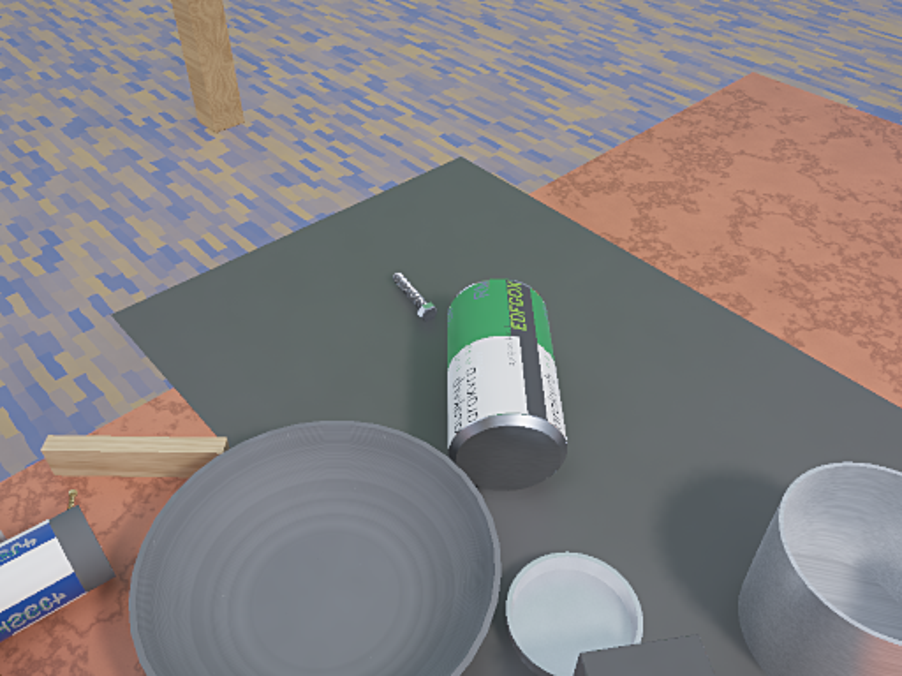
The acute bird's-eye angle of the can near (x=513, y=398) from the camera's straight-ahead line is 1°.
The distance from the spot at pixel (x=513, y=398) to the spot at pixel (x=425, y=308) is 6.0 inches.
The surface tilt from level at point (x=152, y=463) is 90°.
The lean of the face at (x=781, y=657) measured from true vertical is 2°.
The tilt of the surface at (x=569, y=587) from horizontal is 0°.
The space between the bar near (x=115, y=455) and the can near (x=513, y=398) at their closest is 5.0 inches.
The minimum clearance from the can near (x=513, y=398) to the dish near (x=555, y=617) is 1.8 inches.
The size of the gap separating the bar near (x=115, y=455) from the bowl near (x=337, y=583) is 0.8 inches.
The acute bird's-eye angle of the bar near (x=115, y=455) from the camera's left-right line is 0°.
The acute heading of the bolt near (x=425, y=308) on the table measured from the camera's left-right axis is 59°.
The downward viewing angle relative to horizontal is 43°.
